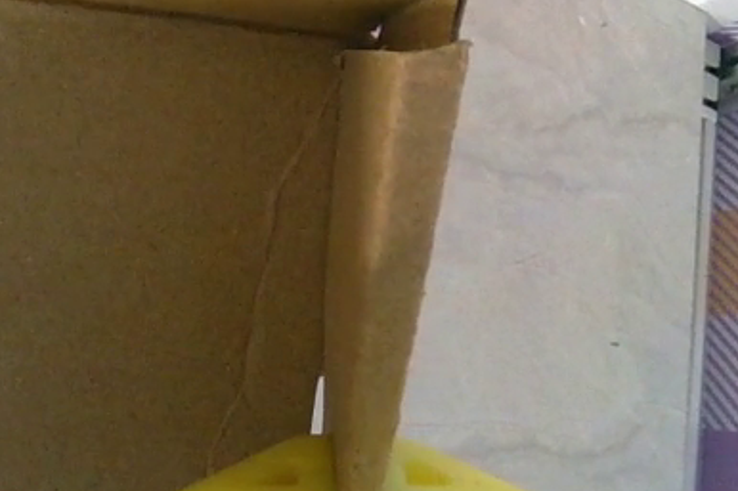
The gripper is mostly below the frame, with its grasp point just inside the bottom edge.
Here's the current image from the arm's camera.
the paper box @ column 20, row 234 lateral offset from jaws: 4.6 centimetres to the left
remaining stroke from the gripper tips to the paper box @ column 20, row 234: 2.3 centimetres
